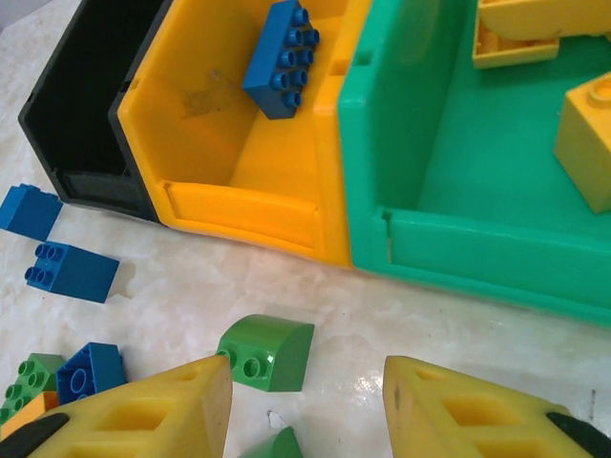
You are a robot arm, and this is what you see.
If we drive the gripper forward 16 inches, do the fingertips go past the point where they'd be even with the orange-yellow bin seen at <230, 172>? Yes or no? yes
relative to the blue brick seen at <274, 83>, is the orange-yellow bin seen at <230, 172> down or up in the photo down
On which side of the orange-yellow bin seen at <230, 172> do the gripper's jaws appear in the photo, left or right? right
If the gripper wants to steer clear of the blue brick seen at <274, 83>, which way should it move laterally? right
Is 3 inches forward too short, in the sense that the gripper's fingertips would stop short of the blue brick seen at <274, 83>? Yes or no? yes
